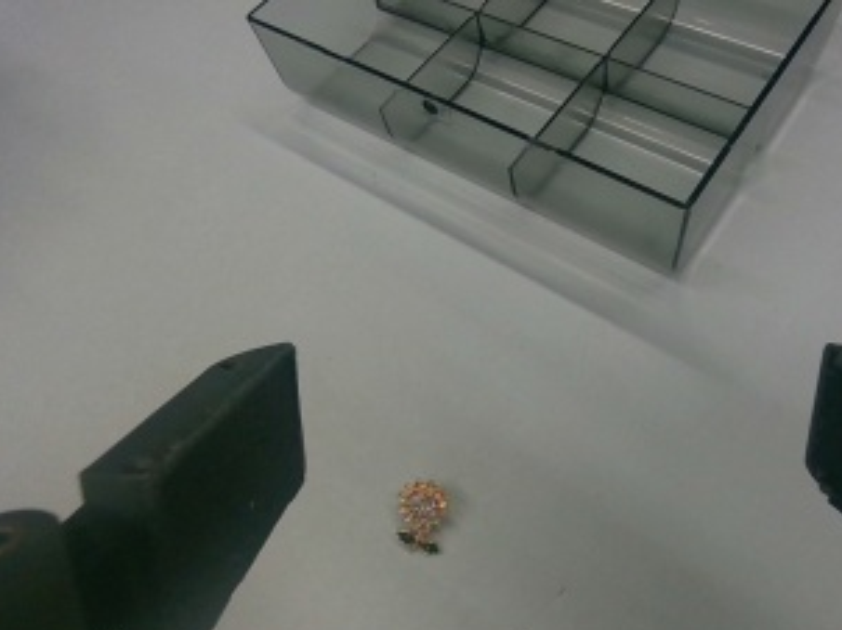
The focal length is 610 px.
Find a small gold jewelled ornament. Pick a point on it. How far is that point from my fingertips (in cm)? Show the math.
Where the fingertips would meet: at (545, 380), depth ≈ 11.2 cm
Small gold jewelled ornament: at (422, 508), depth ≈ 17.9 cm
Forward = object depth - fingertip depth = 17.9 - 11.2 = 6.7 cm
Right of the fingertips ≈ -3.1 cm
Down from the fingertips ≈ 4.3 cm
Distance = √(forward² + right² + down²) = √(6.7² + (-3.1)² + 4.3²) = 8.5 cm
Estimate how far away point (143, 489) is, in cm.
6.1
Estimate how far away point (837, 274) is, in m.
0.195
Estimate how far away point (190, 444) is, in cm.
6.7
